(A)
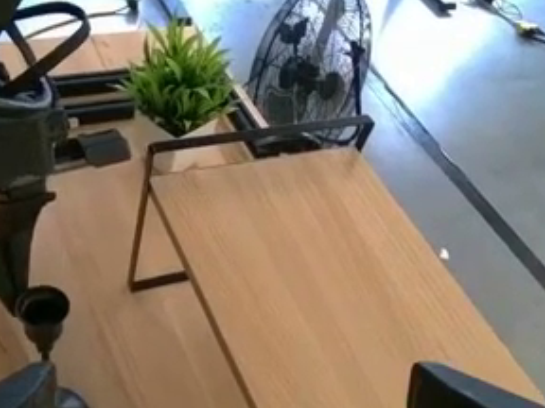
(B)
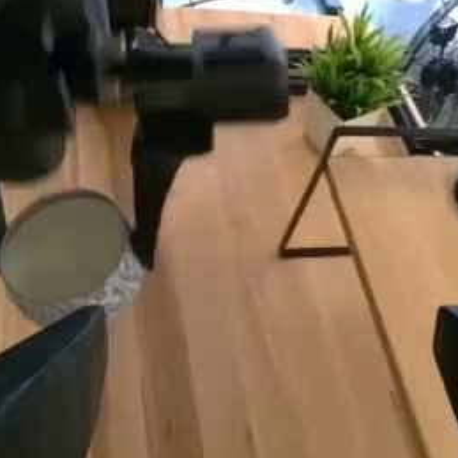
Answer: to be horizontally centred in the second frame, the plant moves left.
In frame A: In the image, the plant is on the left.
